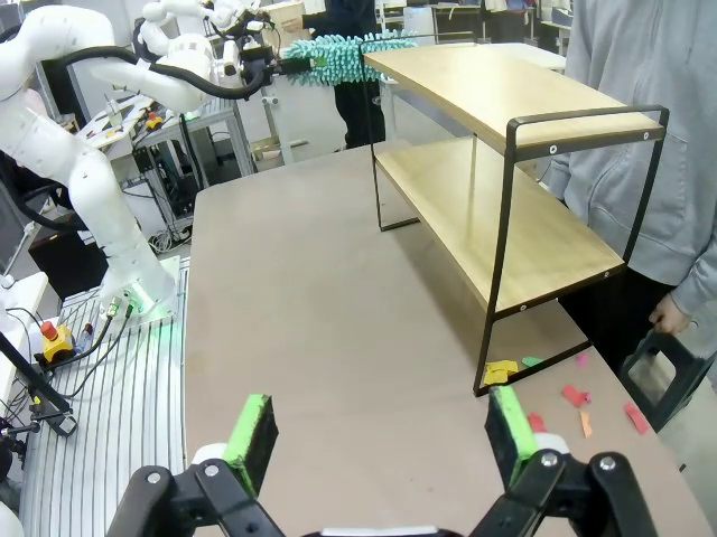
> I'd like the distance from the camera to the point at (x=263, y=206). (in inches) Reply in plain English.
In camera coordinates, the point at (x=263, y=206) has a depth of 36.1 inches.
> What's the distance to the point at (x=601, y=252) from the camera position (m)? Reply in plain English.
In camera coordinates, the point at (x=601, y=252) has a depth of 0.436 meters.
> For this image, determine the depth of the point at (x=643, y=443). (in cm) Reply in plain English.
The camera sees the point at (x=643, y=443) at a depth of 39.7 centimeters.
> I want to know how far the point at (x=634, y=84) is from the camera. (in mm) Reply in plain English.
The z-distance from the camera to the point at (x=634, y=84) is 466 millimeters.
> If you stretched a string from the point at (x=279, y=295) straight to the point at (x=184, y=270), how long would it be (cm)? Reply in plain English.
The direct distance between the point at (x=279, y=295) and the point at (x=184, y=270) works out to 45.4 centimeters.
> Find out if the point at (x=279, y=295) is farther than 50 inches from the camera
nope
